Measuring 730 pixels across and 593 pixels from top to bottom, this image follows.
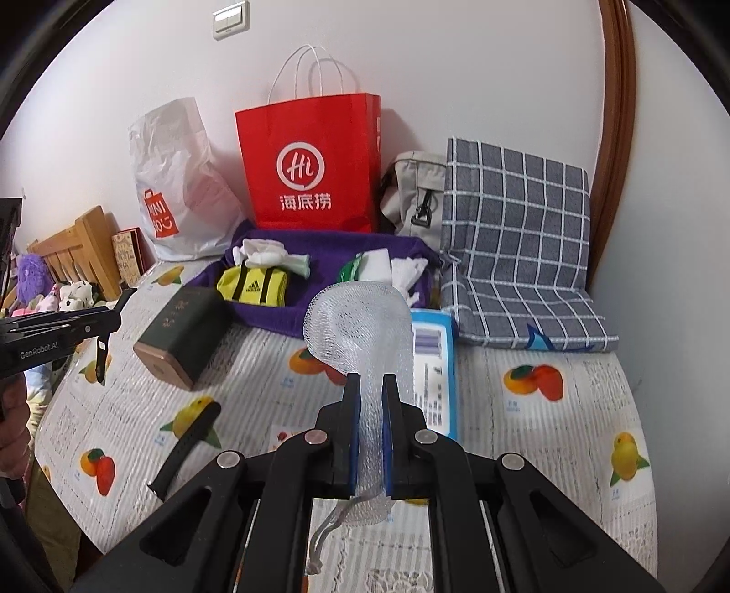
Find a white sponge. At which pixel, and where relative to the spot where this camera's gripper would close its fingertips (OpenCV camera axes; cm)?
(374,269), offset (0.4, -9.1, 24.9)

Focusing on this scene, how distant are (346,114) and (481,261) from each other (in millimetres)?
304

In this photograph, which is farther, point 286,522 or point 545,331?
point 545,331

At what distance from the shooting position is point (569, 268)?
1.240ft

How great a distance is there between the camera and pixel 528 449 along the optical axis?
8.81 inches

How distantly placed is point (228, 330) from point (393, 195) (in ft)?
1.133

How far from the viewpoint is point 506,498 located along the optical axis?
0.049 metres

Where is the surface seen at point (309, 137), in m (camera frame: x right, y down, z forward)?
(-0.097, -0.272, 0.375)

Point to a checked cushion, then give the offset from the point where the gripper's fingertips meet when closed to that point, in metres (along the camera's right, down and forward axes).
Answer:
(515, 255), offset (0.223, -0.122, 0.260)

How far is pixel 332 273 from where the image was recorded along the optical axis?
17.25 inches

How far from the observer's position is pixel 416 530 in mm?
178

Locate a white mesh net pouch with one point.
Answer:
[360,329]

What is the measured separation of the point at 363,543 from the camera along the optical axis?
0.170 meters

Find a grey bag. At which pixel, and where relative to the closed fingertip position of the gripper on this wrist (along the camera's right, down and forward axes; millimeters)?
(415, 195), offset (73, -229, 312)

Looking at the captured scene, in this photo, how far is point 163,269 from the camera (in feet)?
1.548

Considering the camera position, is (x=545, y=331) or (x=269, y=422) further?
(x=545, y=331)

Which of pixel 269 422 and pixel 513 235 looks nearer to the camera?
pixel 269 422

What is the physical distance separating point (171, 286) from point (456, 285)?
0.497 metres

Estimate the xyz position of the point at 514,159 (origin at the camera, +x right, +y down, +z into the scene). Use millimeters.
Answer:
(216, -227, 339)

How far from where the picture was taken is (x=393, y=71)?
378 millimetres

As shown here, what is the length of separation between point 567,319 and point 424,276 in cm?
21.7
